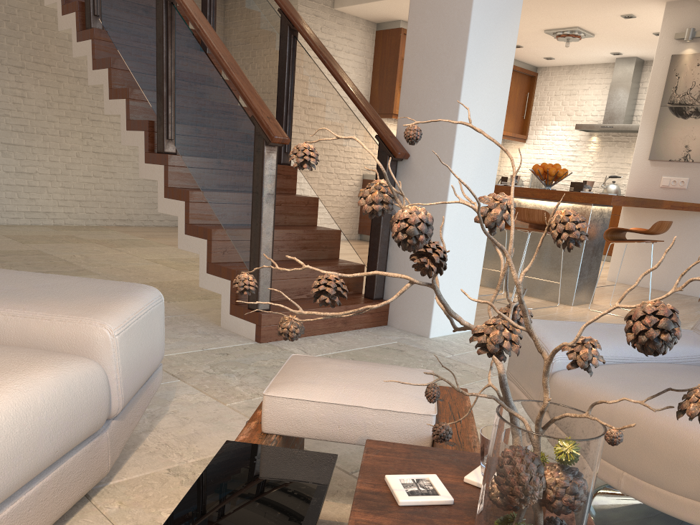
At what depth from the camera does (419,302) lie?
3.82m

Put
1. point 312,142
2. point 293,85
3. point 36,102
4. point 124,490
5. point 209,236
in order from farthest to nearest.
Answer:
1. point 36,102
2. point 293,85
3. point 209,236
4. point 124,490
5. point 312,142

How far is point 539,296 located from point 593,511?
12.9 ft

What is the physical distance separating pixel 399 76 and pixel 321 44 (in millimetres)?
4563

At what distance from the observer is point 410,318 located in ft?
12.7

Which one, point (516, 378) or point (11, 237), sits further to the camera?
point (11, 237)

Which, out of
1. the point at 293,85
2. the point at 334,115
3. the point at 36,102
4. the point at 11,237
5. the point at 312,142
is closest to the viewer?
the point at 312,142

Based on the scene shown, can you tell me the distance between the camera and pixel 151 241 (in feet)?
23.4

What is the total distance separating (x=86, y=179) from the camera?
8053mm

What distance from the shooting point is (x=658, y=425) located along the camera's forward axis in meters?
1.44

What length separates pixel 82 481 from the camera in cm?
151

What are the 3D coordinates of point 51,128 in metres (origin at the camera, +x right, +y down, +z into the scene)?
(-3.50, -1.54, 7.71)

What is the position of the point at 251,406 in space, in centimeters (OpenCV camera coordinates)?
(-39, 56, 239)

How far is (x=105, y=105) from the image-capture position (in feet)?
14.7

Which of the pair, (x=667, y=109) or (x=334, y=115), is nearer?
(x=334, y=115)

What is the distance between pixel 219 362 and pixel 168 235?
523 centimetres

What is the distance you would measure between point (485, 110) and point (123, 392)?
2.77 meters

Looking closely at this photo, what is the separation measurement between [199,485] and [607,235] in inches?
185

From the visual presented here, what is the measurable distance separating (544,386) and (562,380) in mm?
1177

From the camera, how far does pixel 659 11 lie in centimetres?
724

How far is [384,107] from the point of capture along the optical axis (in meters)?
8.85

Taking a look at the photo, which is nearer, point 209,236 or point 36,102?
point 209,236

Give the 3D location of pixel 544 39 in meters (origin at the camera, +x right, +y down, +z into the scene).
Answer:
(2.58, -2.89, 8.99)
